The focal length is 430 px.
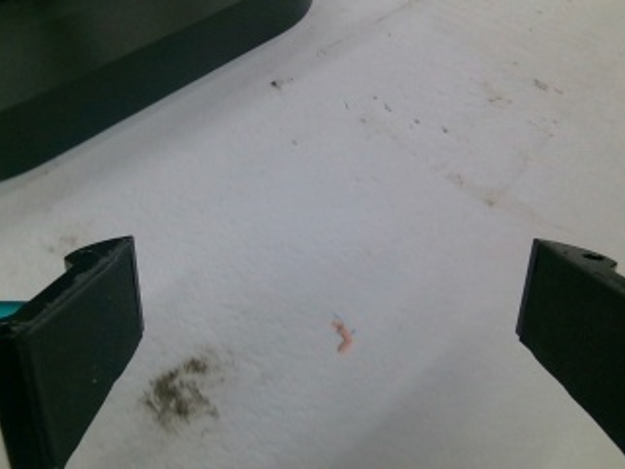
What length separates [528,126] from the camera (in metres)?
0.221

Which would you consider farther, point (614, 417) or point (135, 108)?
point (135, 108)

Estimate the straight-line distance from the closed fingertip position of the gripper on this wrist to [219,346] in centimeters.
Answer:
5.3

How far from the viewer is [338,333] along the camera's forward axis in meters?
0.148

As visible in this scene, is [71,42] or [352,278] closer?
[352,278]

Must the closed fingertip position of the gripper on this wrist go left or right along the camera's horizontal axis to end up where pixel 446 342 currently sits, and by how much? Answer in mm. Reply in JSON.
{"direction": "right", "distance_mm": 44}

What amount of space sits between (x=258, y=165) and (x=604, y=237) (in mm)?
150

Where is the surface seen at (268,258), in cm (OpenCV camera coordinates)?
(-1.7, 0.9, 16.1)

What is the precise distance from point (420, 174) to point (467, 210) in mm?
26

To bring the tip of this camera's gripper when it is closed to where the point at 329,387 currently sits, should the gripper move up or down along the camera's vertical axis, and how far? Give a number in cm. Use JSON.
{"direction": "down", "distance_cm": 4.2}

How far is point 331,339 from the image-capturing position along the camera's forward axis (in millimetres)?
146

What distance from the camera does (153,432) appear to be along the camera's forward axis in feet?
0.406

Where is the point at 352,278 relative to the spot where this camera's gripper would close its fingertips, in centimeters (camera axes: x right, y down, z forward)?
(1.2, 0.9, 4.6)

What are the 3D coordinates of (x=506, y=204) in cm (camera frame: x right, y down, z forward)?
(8.4, -1.3, 18.9)

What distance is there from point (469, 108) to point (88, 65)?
0.657ft

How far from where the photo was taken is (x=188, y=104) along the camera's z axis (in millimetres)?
206

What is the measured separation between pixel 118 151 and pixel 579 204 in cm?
20.6

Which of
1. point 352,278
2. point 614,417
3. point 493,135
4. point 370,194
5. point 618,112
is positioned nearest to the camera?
point 614,417

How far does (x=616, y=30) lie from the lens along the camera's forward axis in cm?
28.4

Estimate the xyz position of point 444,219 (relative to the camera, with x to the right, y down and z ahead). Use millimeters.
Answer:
(55, -6, 181)

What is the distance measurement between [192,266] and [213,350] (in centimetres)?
3.4

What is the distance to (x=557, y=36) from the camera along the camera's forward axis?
274mm

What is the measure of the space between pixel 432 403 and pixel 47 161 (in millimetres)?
180

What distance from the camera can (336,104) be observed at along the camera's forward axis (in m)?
0.217

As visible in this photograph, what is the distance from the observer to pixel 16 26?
22.8cm

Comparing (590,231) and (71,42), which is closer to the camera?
(590,231)

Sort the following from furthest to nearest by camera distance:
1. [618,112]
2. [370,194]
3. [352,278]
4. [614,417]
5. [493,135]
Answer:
[618,112], [493,135], [370,194], [352,278], [614,417]
